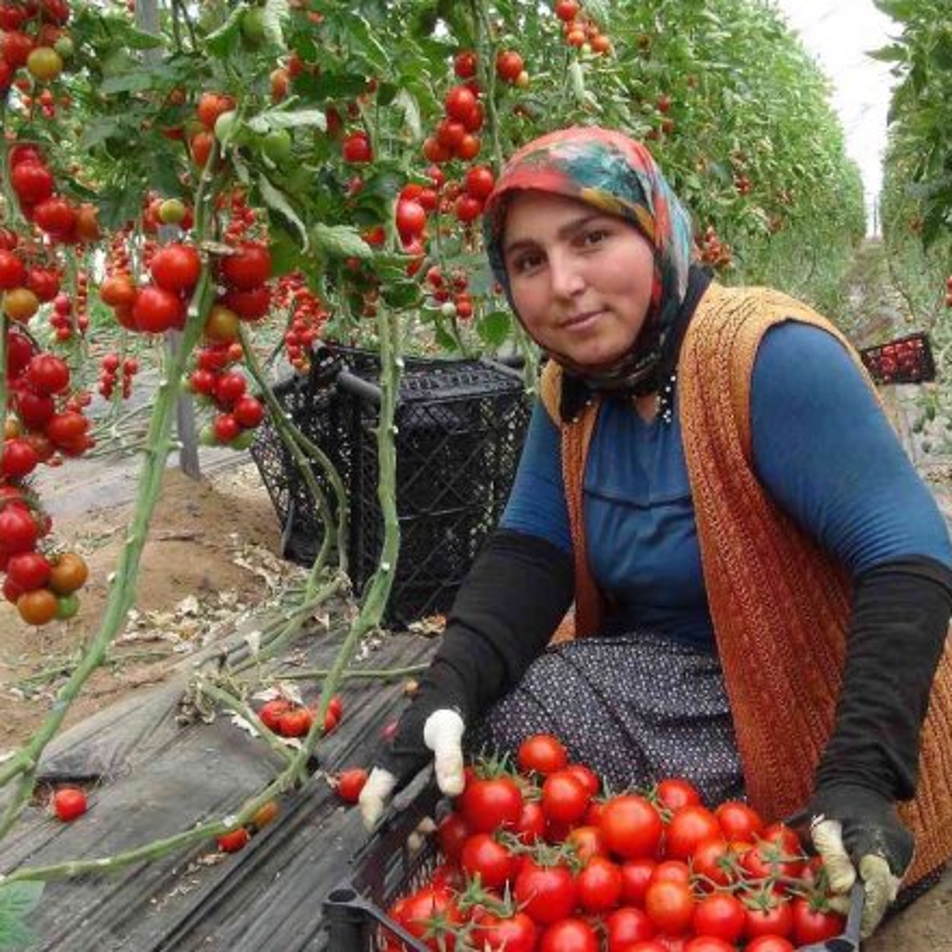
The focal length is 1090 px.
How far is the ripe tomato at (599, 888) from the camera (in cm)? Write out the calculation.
Endpoints: (598, 856), (598, 913)
Actual size ~ 6.9 cm
Size in the image = 913 - 856 = 57 px
Distance = focal length * actual size / size in the image = 1090 * 6.9 / 57 = 131.9 cm
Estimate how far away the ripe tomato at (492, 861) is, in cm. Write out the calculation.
Endpoints: (464, 842), (511, 878)
Actual size ~ 7.2 cm
Size in the image = sqrt((511 - 464)**2 + (878 - 842)**2) = 59 px
Distance = focal length * actual size / size in the image = 1090 * 7.2 / 59 = 133.0 cm
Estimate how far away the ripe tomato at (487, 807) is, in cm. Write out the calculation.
Endpoints: (457, 803), (524, 803)
Actual size ~ 8.7 cm
Size in the image = 524 - 457 = 67 px
Distance = focal length * actual size / size in the image = 1090 * 8.7 / 67 = 141.5 cm
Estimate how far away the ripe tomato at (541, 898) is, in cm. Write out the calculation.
Endpoints: (513, 894), (577, 895)
Actual size ~ 7.5 cm
Size in the image = sqrt((577 - 513)**2 + (895 - 894)**2) = 64 px
Distance = focal length * actual size / size in the image = 1090 * 7.5 / 64 = 127.7 cm
